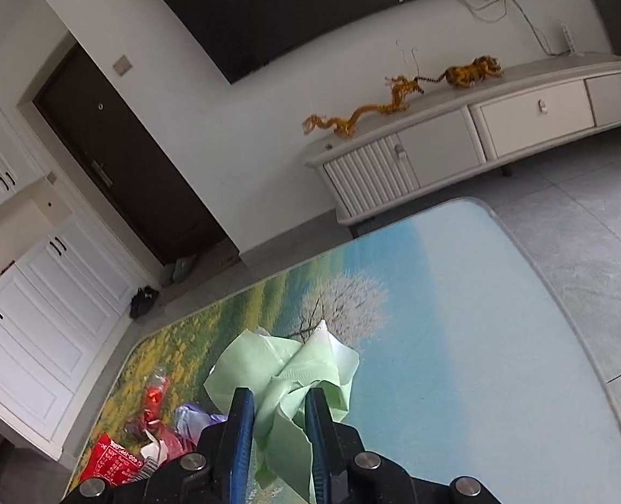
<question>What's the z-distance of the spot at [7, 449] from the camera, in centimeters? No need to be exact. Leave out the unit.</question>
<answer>167</answer>
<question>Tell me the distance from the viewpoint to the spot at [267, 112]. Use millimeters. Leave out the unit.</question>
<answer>1341</answer>
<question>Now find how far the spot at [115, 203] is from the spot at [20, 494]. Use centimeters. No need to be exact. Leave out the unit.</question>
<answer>234</answer>
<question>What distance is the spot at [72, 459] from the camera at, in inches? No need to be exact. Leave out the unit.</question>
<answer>48</answer>
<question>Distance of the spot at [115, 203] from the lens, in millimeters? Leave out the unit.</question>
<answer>2293</answer>
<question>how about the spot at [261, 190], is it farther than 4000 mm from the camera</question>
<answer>No</answer>
